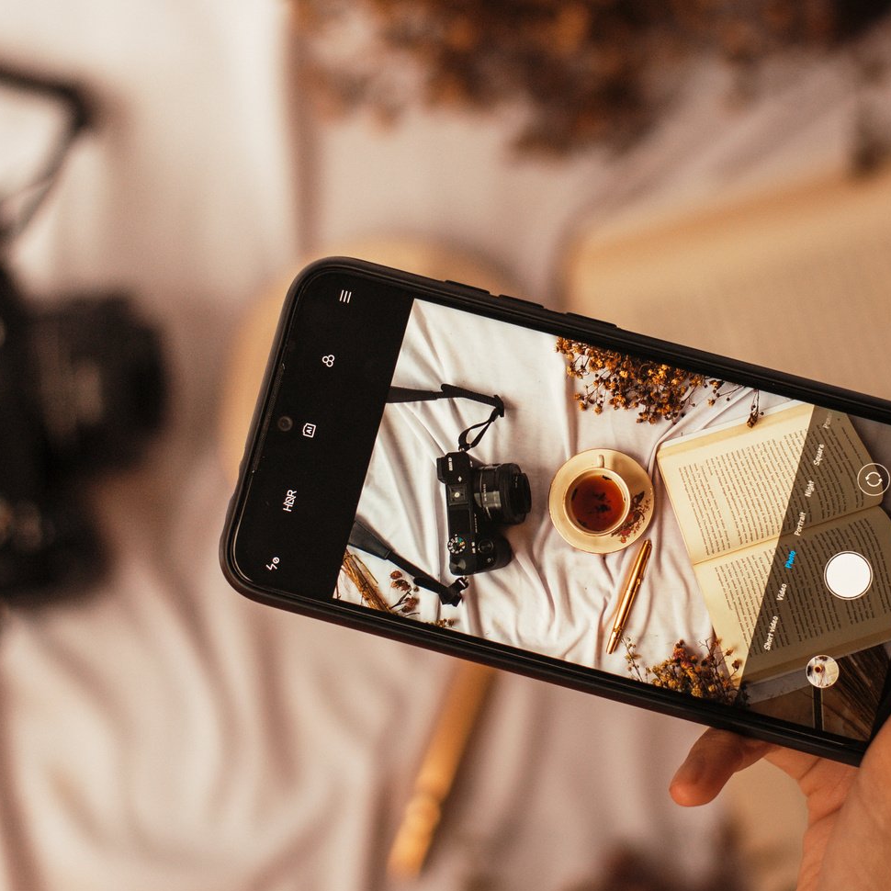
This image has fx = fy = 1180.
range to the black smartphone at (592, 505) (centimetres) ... 29
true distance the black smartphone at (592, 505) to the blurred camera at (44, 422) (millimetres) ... 219
